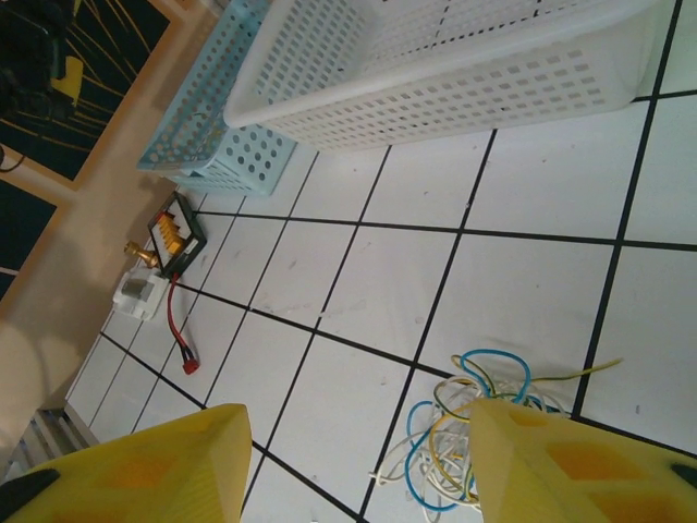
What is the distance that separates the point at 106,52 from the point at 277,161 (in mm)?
389

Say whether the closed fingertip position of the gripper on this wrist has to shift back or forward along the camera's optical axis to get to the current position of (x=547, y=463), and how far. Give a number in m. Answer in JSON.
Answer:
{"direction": "back", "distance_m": 0.029}

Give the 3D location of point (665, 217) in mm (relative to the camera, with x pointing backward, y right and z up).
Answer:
(-230, 171, 26)

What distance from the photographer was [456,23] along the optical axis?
0.406m

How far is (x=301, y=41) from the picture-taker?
17.19 inches

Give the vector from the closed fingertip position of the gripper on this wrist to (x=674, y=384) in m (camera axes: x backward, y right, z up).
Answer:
(-0.105, 0.150, -0.020)

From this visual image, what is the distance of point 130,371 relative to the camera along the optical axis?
1.679 ft

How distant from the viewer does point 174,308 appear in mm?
510

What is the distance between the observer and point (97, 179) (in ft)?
2.146

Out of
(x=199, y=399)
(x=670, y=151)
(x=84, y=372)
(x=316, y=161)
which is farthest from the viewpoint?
(x=84, y=372)

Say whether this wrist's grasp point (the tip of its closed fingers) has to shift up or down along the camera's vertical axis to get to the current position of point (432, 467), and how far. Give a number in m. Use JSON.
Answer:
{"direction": "down", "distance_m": 0.080}

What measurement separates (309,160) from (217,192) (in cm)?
15.8

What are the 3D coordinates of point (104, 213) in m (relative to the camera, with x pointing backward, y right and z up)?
(-0.666, -0.381, 0.083)

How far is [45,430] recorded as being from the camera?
58.7cm

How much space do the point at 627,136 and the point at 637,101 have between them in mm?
26

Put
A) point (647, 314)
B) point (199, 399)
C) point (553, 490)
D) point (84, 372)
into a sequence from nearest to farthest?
point (553, 490)
point (647, 314)
point (199, 399)
point (84, 372)

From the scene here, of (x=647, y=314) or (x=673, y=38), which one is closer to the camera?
(x=647, y=314)

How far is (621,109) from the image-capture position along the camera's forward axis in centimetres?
27.1

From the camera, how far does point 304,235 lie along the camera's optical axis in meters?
0.416

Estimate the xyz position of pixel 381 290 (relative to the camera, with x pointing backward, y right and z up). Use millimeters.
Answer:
(-329, 26, -19)

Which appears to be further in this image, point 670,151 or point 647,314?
point 670,151

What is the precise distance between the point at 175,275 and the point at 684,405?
498 mm

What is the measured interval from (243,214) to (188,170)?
0.081 metres

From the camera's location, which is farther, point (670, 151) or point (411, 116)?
point (411, 116)

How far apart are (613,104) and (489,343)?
165 millimetres

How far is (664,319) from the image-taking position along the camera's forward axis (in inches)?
8.29

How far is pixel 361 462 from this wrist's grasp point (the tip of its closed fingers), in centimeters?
20.8
